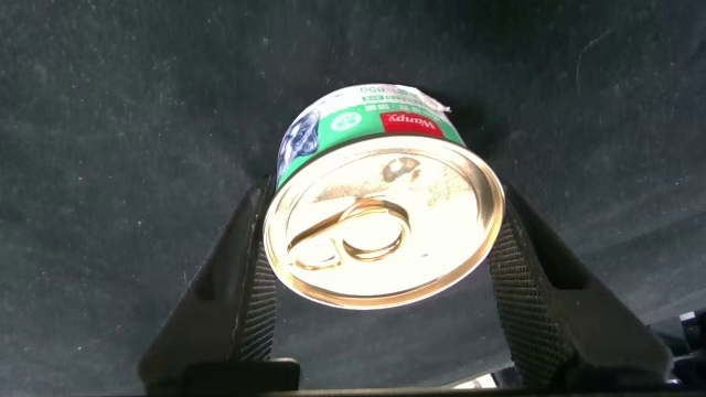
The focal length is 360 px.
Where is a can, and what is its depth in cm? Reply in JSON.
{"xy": [383, 218], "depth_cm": 9.6}
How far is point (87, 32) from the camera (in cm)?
8.6
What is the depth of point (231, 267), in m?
0.088
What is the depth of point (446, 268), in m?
0.113
